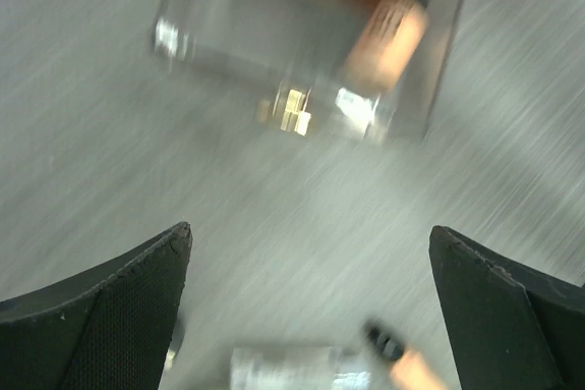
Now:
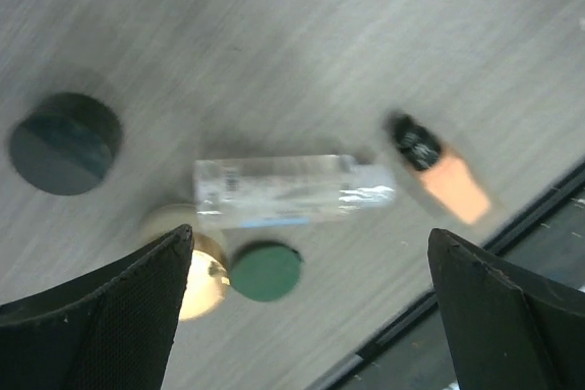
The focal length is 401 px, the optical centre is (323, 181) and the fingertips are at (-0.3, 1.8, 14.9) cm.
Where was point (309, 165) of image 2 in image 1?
[310, 353]
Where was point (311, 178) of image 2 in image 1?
[311, 363]
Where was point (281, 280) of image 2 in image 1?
out of view
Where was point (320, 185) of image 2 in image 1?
[318, 369]
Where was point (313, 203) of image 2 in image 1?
[313, 382]
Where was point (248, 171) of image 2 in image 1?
[268, 356]
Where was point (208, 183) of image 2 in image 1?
[240, 367]
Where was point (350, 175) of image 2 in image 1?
[340, 362]
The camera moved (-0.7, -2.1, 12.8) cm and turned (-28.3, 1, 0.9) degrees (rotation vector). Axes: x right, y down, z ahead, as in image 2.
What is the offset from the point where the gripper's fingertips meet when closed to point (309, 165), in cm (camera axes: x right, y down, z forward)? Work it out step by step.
Same point in image 1: (310, 353)
Lens distortion: small, but the shift is too small to rely on once the turn is undone
Depth ≈ 23.3 cm
Right of the camera = (x - centre x) · depth / focal length = (309 - 323) · 23.3 / 401 = -0.8 cm
Down from the camera = (y - centre y) · depth / focal length = (165 - 181) · 23.3 / 401 = -0.9 cm
From the fingertips = (right, down, depth) - fingertips = (-0.8, -0.9, 23.3) - (-0.3, 1.8, 14.9) = (-0.5, -2.7, 8.4) cm
Between the fingers? no
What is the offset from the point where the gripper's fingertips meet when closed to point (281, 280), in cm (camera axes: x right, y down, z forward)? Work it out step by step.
Same point in image 1: out of view, so can't triangulate
Depth ≈ 29.3 cm
Right of the camera = (x - centre x) · depth / focal length = (281 - 323) · 29.3 / 401 = -3.1 cm
Down from the camera = (y - centre y) · depth / focal length = (280 - 181) · 29.3 / 401 = 7.2 cm
From the fingertips = (right, down, depth) - fingertips = (-3.1, 7.2, 29.3) - (-0.3, 1.8, 14.9) = (-2.8, 5.4, 14.4) cm
Between the fingers? no
